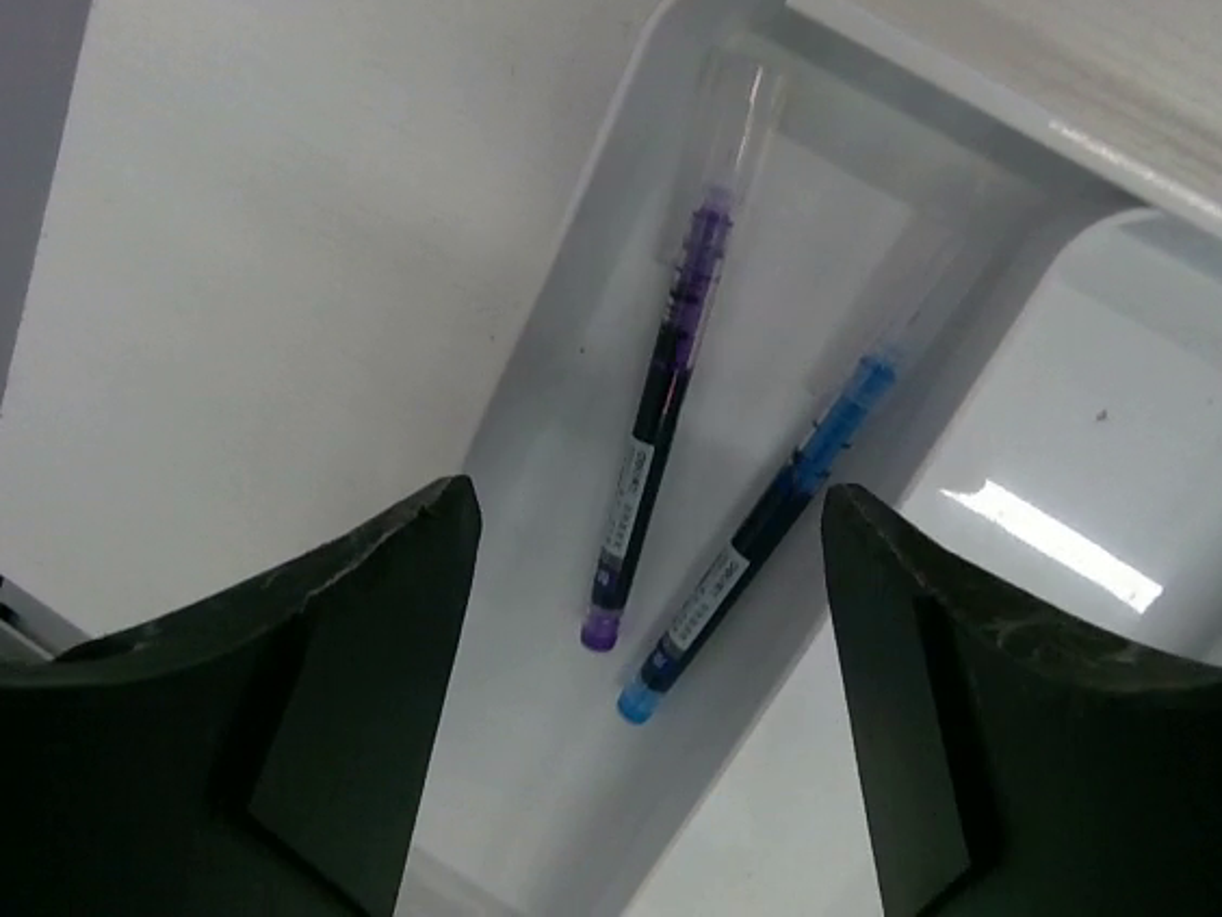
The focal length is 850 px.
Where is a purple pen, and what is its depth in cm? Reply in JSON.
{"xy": [651, 430], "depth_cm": 19.1}
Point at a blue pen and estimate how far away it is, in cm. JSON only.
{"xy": [759, 538], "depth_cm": 19.4}
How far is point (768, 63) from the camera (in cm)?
17.0
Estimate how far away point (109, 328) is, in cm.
23.8
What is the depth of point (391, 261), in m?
0.21
